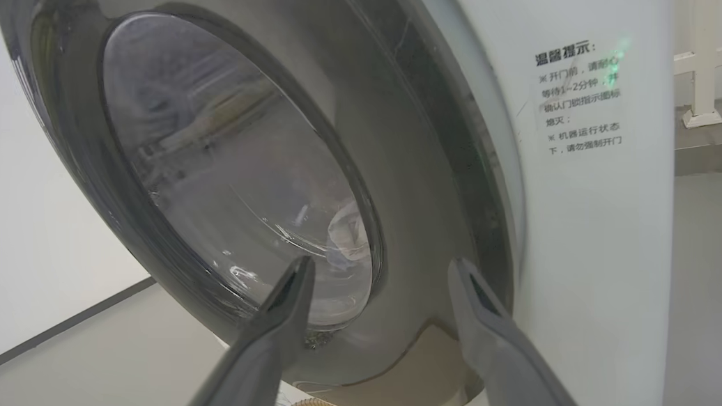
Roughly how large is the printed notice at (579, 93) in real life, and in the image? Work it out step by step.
Physical span ≈ 4.0 cm
Opposite edges: (577, 42), (582, 152)
Span in pixels = sqrt((582 - 577)^2 + (152 - 42)^2) = 110 px
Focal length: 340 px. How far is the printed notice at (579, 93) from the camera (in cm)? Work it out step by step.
Distance from the camera = focal length * physical span / span in pixels = 340 * 4.0 / 110 = 12.4 cm
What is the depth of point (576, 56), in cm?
11.5
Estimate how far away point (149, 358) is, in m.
0.93
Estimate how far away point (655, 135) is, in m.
0.12
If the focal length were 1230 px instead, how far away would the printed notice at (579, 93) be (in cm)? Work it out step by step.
Distance from the camera = focal length * physical span / span in pixels = 1230 * 4.0 / 110 = 44.7 cm
